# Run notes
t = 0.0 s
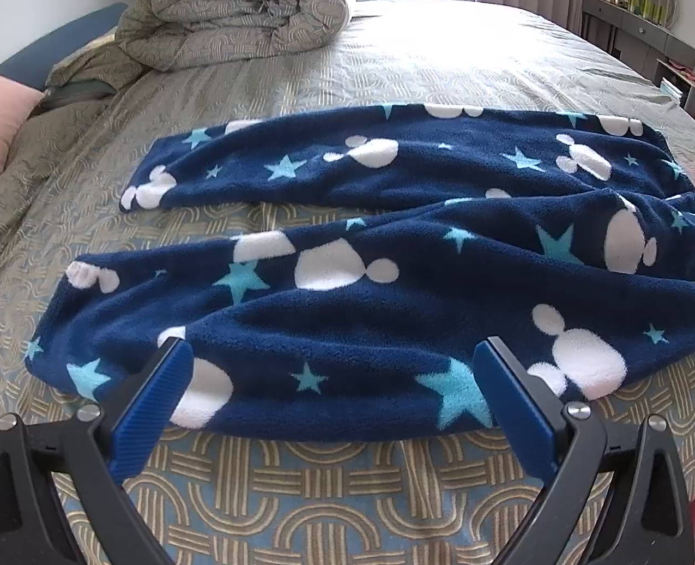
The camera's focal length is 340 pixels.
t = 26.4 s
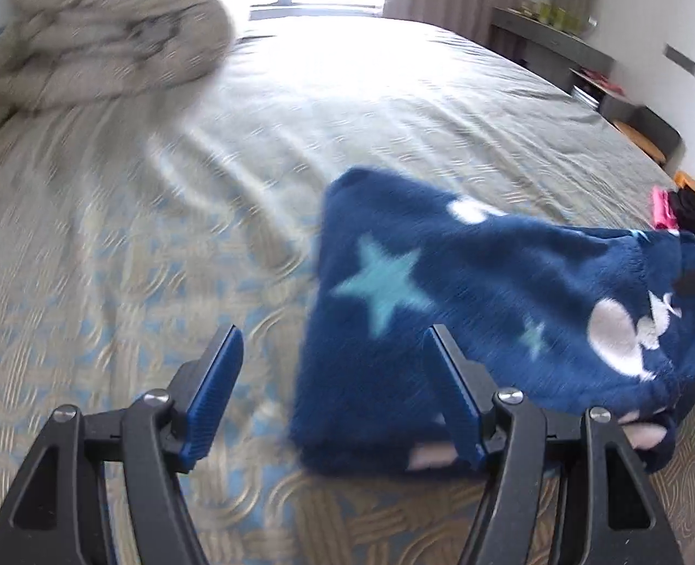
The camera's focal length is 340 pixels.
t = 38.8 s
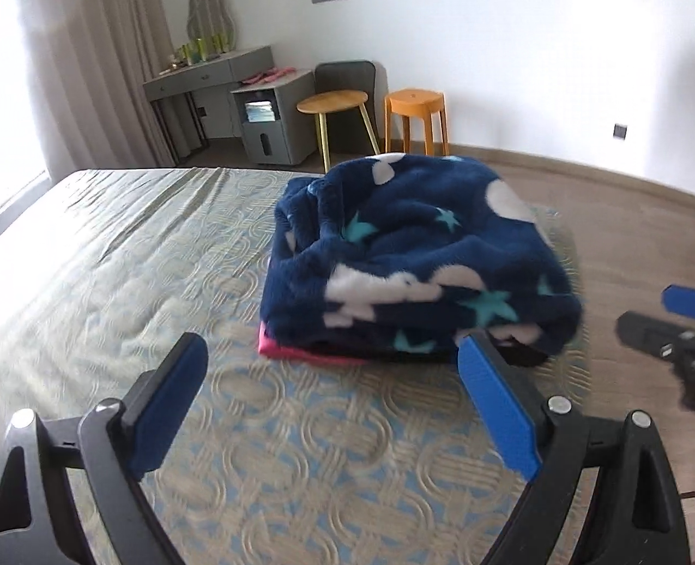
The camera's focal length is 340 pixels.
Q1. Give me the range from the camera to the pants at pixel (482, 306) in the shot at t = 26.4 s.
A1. About 0.177 metres from the camera.

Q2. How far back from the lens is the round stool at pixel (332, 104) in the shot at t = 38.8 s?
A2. Approximately 1.830 metres.

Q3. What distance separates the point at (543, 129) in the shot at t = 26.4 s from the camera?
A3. That's 0.491 metres.

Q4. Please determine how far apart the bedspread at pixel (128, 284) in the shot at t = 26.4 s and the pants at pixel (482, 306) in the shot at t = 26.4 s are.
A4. 0.270 metres or so.

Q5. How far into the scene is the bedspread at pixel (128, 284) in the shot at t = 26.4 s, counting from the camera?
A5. The bedspread at pixel (128, 284) in the shot at t = 26.4 s sits about 0.241 metres away.

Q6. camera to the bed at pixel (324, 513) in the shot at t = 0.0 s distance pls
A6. About 0.172 metres.

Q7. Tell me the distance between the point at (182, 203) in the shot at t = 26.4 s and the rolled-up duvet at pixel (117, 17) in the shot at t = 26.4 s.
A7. ~0.475 metres

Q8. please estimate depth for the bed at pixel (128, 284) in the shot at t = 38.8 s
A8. Approximately 0.516 metres.

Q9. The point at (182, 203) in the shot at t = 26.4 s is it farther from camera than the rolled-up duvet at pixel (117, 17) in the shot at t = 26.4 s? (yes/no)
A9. no

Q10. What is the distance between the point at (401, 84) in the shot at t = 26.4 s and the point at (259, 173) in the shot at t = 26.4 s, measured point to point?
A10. Best guess: 0.388 metres.

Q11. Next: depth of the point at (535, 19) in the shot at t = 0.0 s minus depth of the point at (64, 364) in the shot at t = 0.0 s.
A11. Around 0.633 metres deeper.

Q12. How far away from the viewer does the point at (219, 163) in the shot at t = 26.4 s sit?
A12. That's 0.343 metres.

